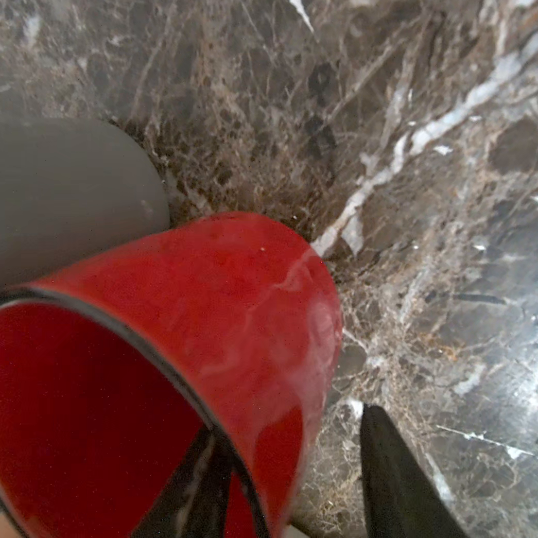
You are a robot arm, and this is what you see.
Q1. Sweeping your eyes across from the right edge, would the red mug at (186, 333) be seen before or after the midpoint? Return JSON.
A1. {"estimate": "after"}

Q2. If a grasp were aimed at the exact centre of this view, on which side of the red mug at (186, 333) would the gripper close, left or right? Return JSON.
A2. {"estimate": "right"}

